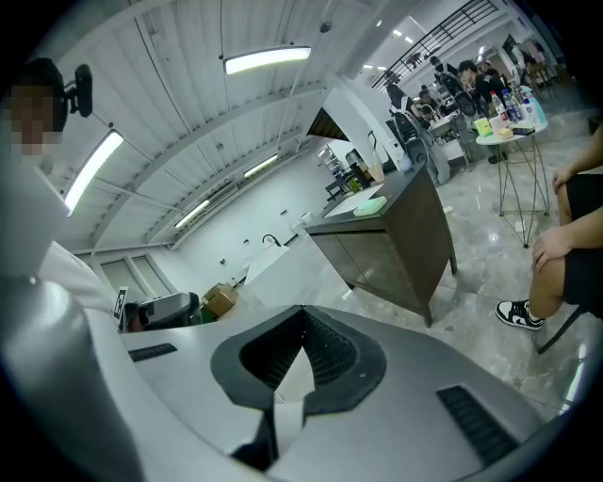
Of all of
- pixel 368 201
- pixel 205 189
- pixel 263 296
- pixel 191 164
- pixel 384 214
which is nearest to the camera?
pixel 384 214

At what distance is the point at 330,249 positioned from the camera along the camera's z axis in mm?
1006

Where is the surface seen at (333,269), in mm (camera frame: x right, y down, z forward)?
(395, 454, 1836)

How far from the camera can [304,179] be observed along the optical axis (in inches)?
204.76

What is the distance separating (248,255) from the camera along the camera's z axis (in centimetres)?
482.5

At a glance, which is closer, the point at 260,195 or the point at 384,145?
the point at 384,145

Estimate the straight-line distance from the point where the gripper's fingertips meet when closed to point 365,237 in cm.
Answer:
54.3

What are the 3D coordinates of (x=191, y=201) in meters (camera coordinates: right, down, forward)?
(-2.911, -0.881, 3.098)

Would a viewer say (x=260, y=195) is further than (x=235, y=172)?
Yes

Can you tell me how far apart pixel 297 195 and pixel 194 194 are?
11.111 feet

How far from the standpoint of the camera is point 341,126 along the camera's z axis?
3028 mm

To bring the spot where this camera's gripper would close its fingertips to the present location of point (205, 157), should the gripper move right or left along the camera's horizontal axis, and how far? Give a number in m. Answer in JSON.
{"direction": "left", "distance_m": 2.015}

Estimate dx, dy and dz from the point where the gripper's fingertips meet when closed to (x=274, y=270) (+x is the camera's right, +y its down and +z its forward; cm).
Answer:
(-35.9, 39.5, 165.6)

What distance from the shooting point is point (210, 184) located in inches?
126.83

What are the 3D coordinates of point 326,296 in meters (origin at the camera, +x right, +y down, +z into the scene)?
(0.250, 0.655, 1.454)

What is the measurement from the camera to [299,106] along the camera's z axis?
9.185ft

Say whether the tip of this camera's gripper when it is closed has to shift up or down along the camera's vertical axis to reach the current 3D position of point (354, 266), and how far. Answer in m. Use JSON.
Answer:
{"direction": "down", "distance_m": 0.148}

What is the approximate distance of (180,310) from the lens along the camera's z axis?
0.150m

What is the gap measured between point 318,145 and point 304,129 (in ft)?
3.711

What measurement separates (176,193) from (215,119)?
1972 millimetres

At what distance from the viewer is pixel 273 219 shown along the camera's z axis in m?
5.026

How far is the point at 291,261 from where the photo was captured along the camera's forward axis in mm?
1819

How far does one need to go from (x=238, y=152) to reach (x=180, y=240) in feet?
11.626

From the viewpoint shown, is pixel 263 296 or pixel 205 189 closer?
pixel 263 296

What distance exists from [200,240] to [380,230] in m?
5.420

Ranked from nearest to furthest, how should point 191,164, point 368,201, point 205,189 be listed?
point 368,201 < point 191,164 < point 205,189

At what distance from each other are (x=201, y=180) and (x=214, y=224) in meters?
1.858
